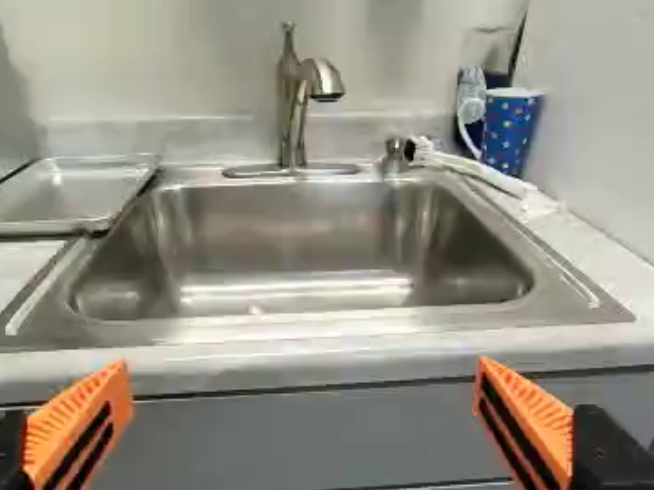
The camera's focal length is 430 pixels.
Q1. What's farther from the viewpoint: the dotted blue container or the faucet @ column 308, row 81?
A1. The dotted blue container

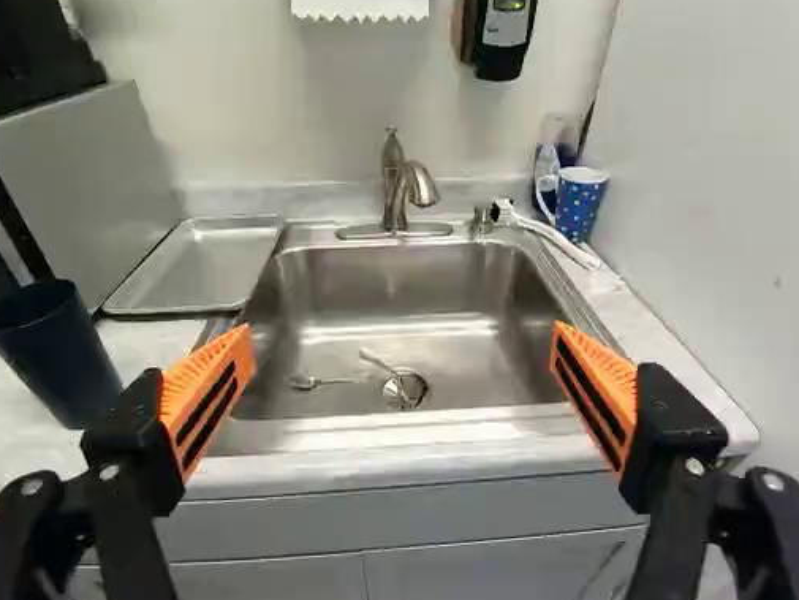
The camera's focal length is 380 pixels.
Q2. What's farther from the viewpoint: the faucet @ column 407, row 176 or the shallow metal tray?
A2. The shallow metal tray

